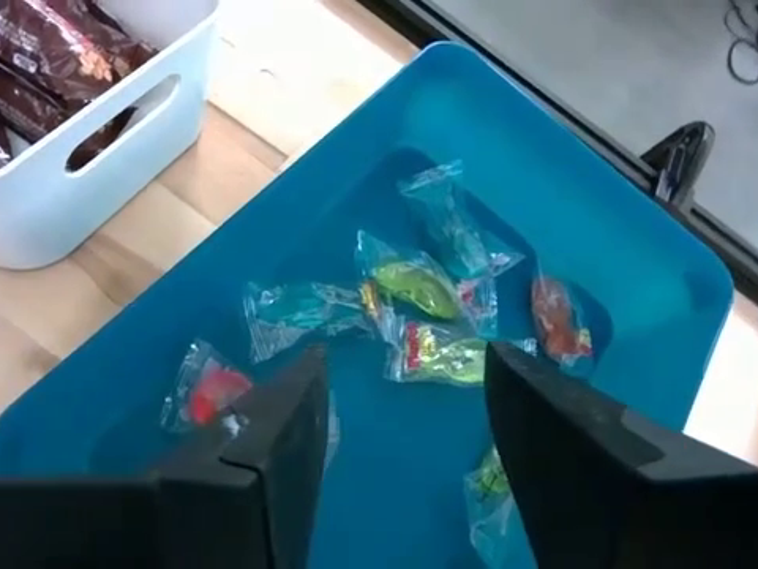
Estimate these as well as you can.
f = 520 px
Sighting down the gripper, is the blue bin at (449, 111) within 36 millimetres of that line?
No.
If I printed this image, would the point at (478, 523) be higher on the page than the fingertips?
No.
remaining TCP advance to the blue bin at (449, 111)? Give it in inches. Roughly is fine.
Around 8 inches forward.
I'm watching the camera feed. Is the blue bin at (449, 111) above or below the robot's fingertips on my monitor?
In the image, the blue bin at (449, 111) is above the robot's fingertips.
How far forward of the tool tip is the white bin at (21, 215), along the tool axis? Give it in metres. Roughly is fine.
About 0.08 metres along the axis.
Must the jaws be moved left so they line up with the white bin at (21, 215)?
Yes.
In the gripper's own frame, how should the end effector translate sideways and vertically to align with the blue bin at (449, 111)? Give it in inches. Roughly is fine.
Go 1 inch right and 2 inches up.
